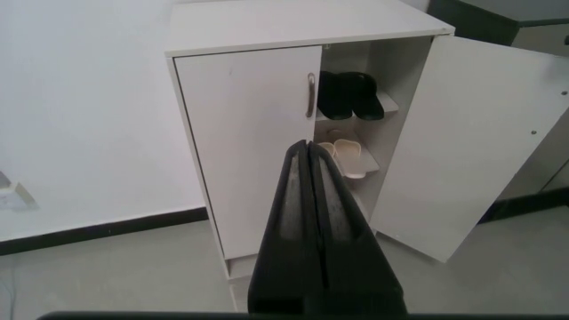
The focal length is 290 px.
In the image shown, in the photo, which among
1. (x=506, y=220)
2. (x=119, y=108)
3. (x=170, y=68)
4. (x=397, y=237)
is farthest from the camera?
(x=506, y=220)

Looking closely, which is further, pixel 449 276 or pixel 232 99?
pixel 449 276

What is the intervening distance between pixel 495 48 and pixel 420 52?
15.0cm

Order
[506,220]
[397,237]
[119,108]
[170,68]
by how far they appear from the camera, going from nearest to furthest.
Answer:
[170,68]
[119,108]
[397,237]
[506,220]

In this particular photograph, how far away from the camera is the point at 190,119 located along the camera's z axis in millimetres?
556

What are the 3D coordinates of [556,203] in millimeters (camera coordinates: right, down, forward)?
(1280, 189, 1359)

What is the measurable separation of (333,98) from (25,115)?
0.842 m

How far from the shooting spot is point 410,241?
0.984 metres

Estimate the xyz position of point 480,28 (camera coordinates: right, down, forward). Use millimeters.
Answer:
(480, -326, 705)

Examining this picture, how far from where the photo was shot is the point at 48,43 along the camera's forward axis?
699 mm

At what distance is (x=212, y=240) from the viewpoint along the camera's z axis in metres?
1.165

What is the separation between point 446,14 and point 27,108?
1172 mm

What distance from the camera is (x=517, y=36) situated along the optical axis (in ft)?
2.079

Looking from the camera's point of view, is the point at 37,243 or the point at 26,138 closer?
the point at 26,138

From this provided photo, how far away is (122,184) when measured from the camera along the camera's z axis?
1.022 m

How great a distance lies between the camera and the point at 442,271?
113.3 centimetres

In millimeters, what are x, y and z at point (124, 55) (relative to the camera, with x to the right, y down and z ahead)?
(-412, -278, 752)

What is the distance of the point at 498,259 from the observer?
1190 millimetres

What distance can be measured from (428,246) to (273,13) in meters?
0.844

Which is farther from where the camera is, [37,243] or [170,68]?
[37,243]

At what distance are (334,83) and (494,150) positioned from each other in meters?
0.427

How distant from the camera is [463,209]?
80.4 cm

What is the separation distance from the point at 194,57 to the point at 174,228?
0.893 metres
